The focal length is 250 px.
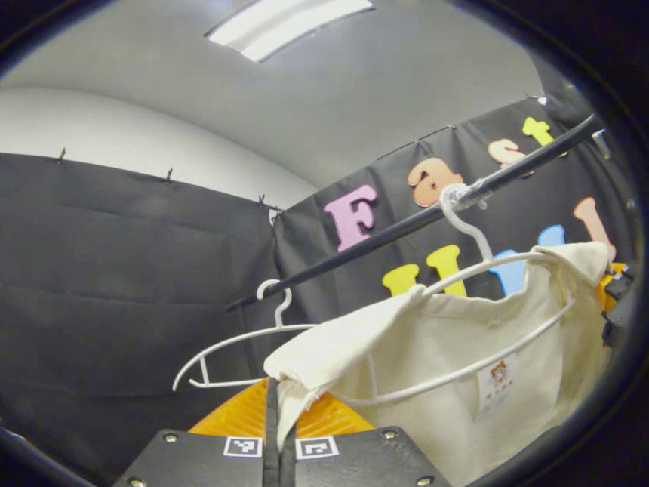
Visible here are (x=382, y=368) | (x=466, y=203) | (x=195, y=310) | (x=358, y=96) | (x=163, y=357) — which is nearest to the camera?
(x=382, y=368)

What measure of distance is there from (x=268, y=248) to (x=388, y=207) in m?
0.747

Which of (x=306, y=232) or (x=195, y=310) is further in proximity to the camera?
(x=306, y=232)

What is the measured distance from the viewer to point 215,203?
1.297 meters

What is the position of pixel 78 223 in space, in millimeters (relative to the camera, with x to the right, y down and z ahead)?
(-961, -113, 579)

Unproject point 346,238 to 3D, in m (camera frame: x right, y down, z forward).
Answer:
(0.114, -0.031, 1.212)

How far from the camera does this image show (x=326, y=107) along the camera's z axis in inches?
84.24

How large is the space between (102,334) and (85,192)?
2.392 feet

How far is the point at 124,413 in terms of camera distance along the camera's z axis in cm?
38.3

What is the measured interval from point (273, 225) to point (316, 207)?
0.350 m

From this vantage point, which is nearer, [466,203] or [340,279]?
[466,203]

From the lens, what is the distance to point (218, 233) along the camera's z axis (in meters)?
1.183

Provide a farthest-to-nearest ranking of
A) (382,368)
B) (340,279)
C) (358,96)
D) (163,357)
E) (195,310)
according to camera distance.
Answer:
(358,96) → (340,279) → (195,310) → (163,357) → (382,368)

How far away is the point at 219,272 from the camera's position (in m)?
1.051

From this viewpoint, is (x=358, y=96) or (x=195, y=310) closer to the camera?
(x=195, y=310)

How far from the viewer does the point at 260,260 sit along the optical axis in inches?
51.76

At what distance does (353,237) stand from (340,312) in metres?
0.415

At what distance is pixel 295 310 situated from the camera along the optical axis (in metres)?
1.147

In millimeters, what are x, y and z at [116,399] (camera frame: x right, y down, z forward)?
(-644, 587, 394)

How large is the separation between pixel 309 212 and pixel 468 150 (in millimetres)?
983

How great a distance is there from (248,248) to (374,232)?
0.686m

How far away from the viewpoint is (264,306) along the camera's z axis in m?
1.108

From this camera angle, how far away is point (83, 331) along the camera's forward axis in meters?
0.433
